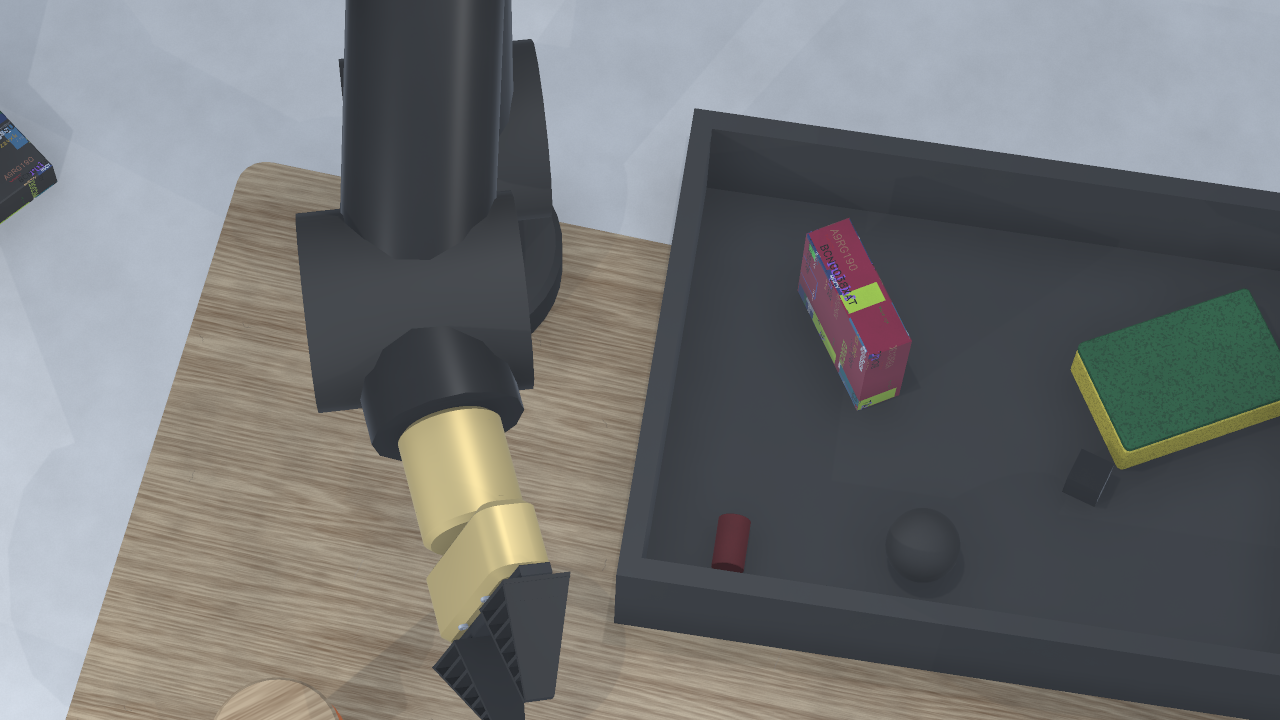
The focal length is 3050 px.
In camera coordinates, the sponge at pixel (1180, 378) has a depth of 6 feet.
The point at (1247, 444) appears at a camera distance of 6 feet.
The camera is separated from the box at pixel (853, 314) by 6 feet.
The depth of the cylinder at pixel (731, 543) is 6 feet.
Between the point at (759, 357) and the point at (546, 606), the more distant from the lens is the point at (759, 357).
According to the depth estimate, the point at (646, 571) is 6 feet from the camera.
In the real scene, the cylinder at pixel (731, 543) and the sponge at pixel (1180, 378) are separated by 1 foot, point to point.
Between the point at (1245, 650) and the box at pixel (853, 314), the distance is 1 foot.
